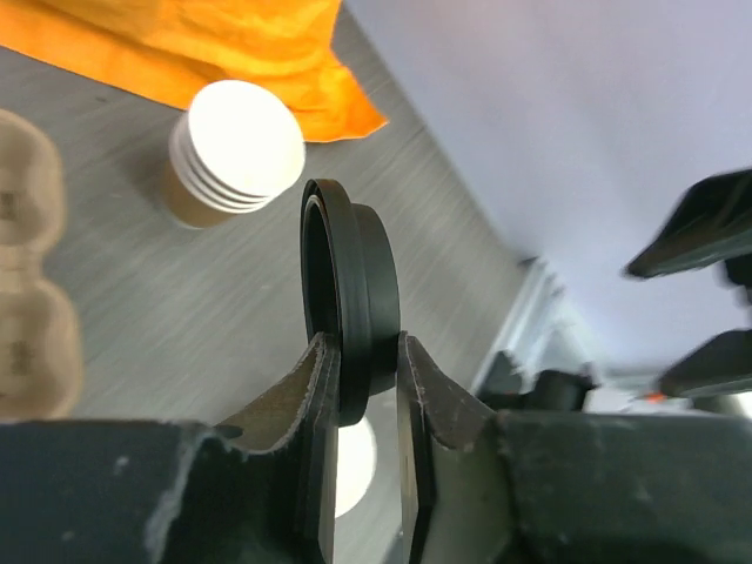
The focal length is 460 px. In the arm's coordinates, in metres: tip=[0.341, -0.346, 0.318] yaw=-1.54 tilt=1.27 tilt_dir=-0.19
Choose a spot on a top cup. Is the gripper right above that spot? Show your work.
Top cup: pixel (247, 135)
Where the gripper would land: (162, 399)
Error right in the image ≈ 0.008 m
Error up in the image ≈ 0.181 m
Image right, in the arm's axes = (cos(yaw), sin(yaw)) = (cos(-1.54), sin(-1.54)) = (0.031, -1.000)
Image up, in the arm's axes = (-sin(yaw), cos(yaw)) = (1.000, 0.031)
Move = error right × image right + error up × image up = 0.008 × (0.031, -1.000) + 0.181 × (1.000, 0.031) = (0.181, -0.002) m
New position = tip + move = (0.341, -0.346) + (0.181, -0.002) = (0.522, -0.348) m
Length of the move = √(0.181² + (-0.002)²) = 0.181 m
Lined up (within 0.02 m)? 0.181 ≥ 0.02, so no
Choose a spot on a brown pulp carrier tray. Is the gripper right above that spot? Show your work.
Brown pulp carrier tray: pixel (40, 335)
Where the gripper would land: (162, 399)
Error right in the image ≈ -0.091 m
Error up in the image ≈ 0.038 m
Image right, in the arm's axes = (cos(yaw), sin(yaw)) = (cos(-1.54), sin(-1.54)) = (0.031, -1.000)
Image up, in the arm's axes = (-sin(yaw), cos(yaw)) = (1.000, 0.031)
Move = error right × image right + error up × image up = -0.091 × (0.031, -1.000) + 0.038 × (1.000, 0.031) = (0.035, 0.092) m
New position = tip + move = (0.341, -0.346) + (0.035, 0.092) = (0.376, -0.254) m
Length of the move = √(0.035² + 0.092²) = 0.098 m
Lined up (within 0.02 m)? 0.098 ≥ 0.02, so no
